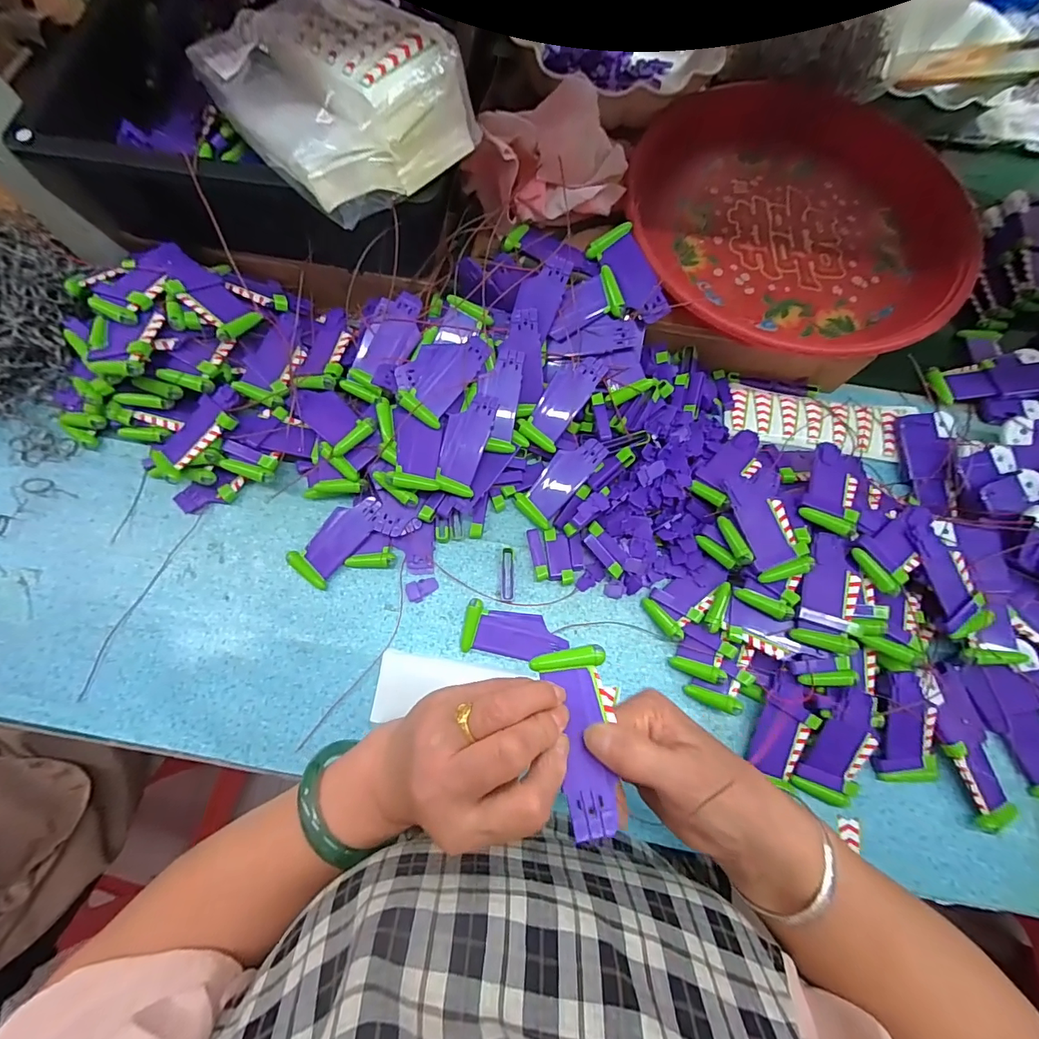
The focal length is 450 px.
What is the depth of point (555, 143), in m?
0.349
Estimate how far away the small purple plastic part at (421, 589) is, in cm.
39.1
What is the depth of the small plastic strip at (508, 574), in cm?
39.7
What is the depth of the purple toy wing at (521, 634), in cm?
38.2
